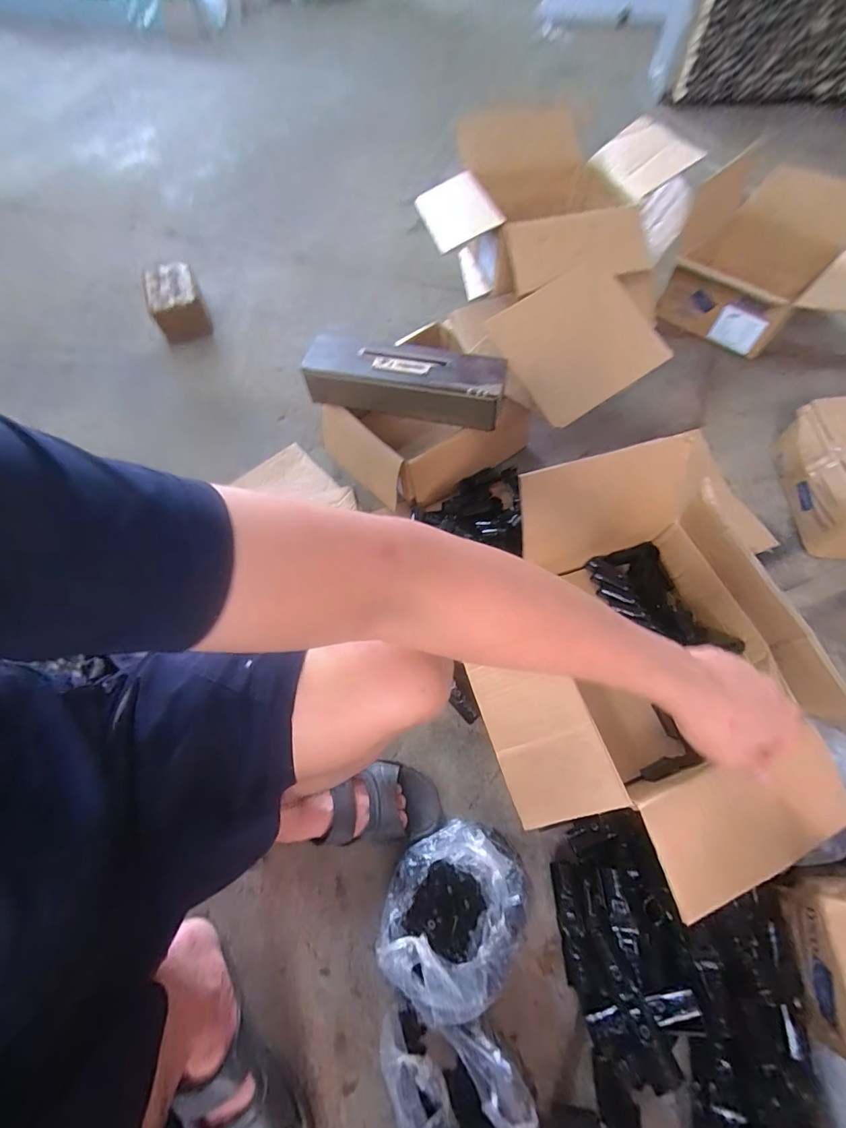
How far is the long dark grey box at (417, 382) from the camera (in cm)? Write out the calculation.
Edge pixels: (301, 366), (504, 395)
True size ≈ 38.9 cm
Apparent size = √((504 - 301)² + (395 - 366)²) = 205 px
Focal length ≈ 430 px
Depth = focal length × true size / apparent size = 430 × 38.9 / 205 = 81.6 cm
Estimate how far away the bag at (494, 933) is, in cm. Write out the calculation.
Edge pixels: (453, 818), (453, 1027)
True size ≈ 26.1 cm
Apparent size = 1027 - 818 = 209 px
Depth = focal length × true size / apparent size = 430 × 26.1 / 209 = 53.7 cm
